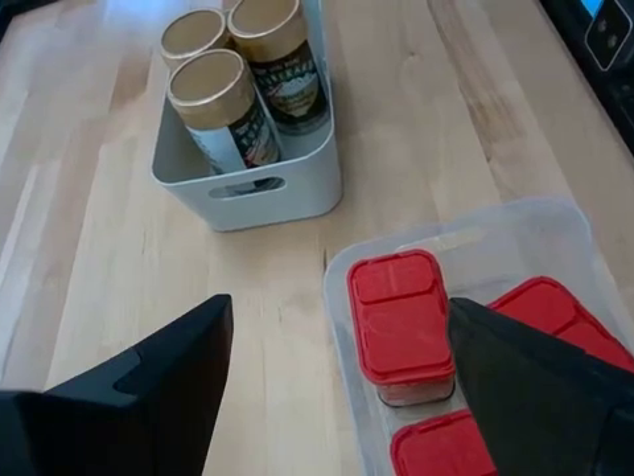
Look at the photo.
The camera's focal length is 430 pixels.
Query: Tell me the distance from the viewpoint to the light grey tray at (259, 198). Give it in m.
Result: 0.320
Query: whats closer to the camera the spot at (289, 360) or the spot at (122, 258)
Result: spot at (289, 360)
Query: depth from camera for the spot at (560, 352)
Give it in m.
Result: 0.076
